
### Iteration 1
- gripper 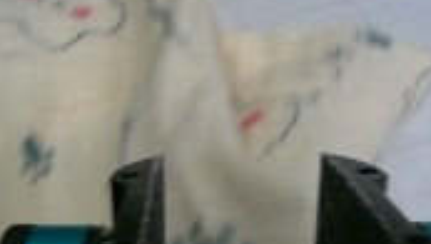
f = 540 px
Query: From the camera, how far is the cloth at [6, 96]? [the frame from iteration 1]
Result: About 7.6 inches.

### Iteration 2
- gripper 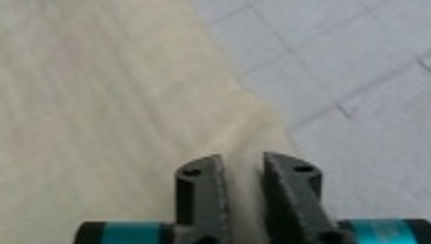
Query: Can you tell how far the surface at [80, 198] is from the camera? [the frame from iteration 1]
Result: The surface at [80, 198] sits about 6.7 inches away.

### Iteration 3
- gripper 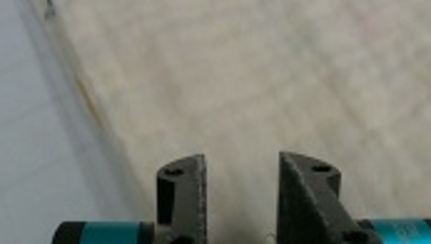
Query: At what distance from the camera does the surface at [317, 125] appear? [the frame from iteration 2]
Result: That's 5.1 inches.

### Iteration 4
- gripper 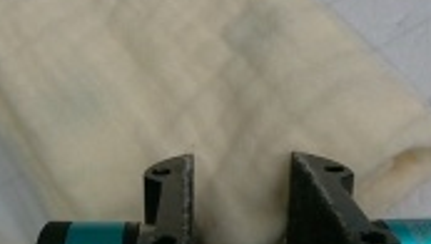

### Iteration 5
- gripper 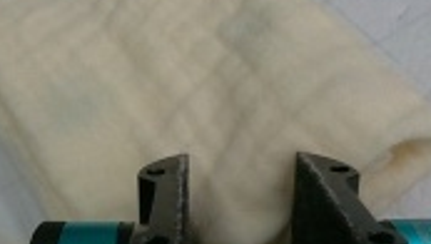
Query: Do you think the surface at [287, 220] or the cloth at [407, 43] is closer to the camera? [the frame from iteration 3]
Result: Pretty sure it's the surface at [287, 220].
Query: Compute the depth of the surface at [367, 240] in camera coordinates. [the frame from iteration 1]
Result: 3.3 inches, roughly.
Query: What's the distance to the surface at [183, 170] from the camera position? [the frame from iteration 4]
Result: About 3.6 inches from the camera.
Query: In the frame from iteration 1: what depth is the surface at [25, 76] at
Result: 7.9 inches.
